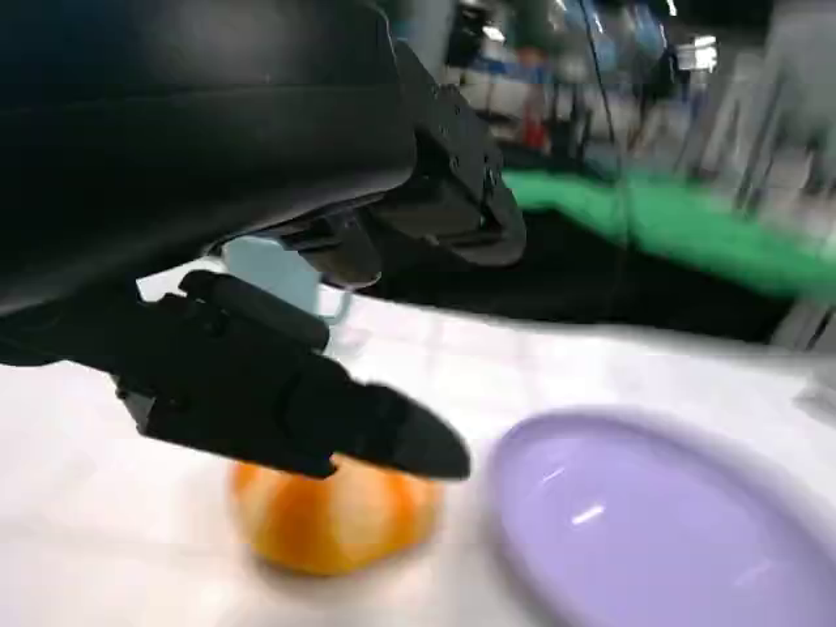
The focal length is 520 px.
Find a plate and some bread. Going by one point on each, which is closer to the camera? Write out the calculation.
Plate: at (653, 521), depth ≈ 29.3 cm
Bread: at (332, 516), depth ≈ 23.2 cm
Compare the depths: 23.2 < 29.3
Answer: bread
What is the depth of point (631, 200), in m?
0.82
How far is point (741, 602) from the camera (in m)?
0.25
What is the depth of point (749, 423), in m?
0.44
